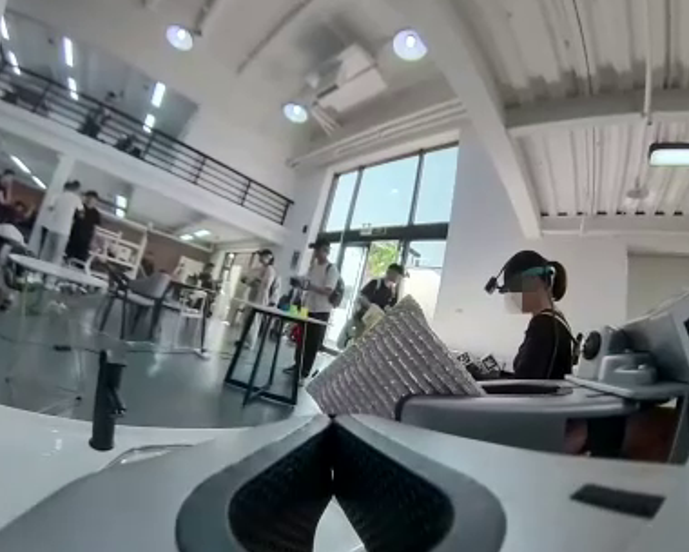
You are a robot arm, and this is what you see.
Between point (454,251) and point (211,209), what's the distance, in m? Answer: About 4.938 m apart.
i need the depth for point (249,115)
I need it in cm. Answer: Depth: 577.5 cm.
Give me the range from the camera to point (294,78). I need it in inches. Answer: Point (294,78) sits about 192.2 in away.
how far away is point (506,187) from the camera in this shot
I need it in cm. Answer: That's 237.3 cm.
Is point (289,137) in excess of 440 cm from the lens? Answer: Yep
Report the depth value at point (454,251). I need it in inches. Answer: Roughly 149.0 in from the viewpoint.
